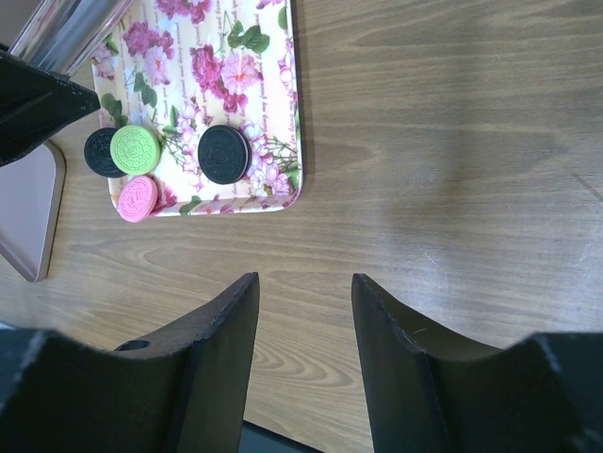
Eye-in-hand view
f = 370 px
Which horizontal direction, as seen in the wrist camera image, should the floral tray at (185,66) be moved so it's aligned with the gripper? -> right
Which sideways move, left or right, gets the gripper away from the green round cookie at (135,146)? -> right
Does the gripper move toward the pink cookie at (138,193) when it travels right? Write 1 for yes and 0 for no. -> 0
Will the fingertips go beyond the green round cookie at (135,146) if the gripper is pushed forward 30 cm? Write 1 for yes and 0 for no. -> 1
